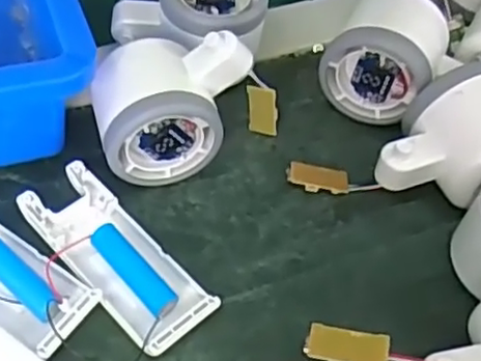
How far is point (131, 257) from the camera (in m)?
0.311
